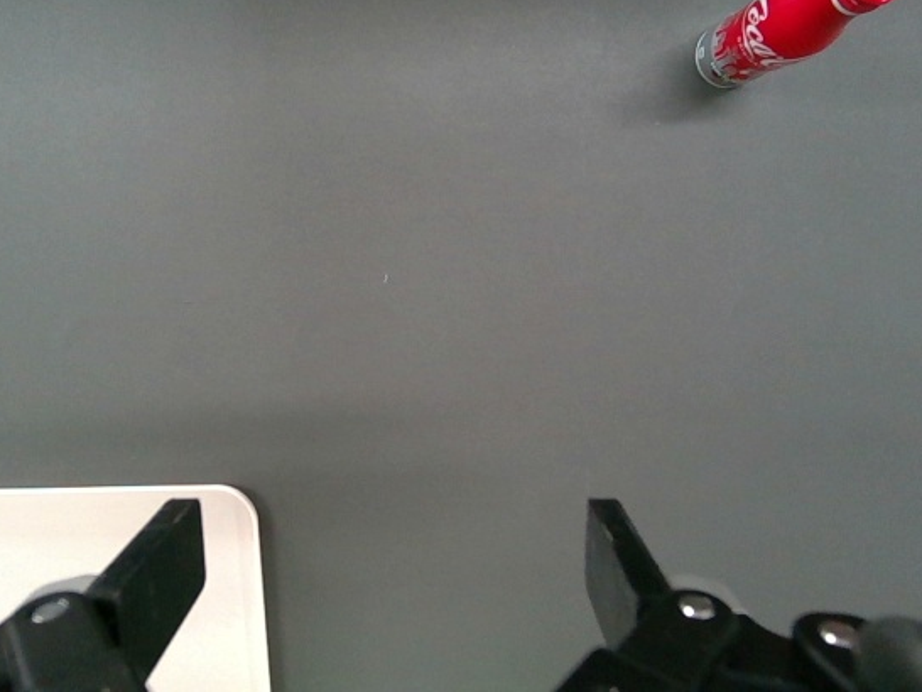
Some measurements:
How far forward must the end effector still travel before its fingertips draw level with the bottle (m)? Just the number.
0.252
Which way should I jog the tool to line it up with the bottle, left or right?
right
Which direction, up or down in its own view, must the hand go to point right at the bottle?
up
